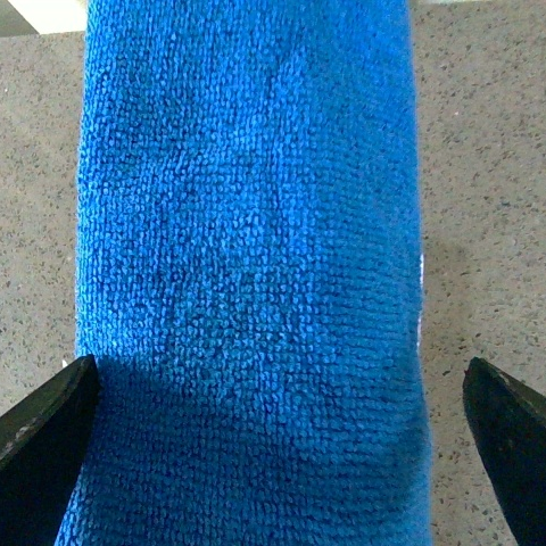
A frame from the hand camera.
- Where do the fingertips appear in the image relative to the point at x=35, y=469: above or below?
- above
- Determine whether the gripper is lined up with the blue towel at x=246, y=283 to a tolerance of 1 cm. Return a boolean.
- false
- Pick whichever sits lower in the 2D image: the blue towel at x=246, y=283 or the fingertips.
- the fingertips
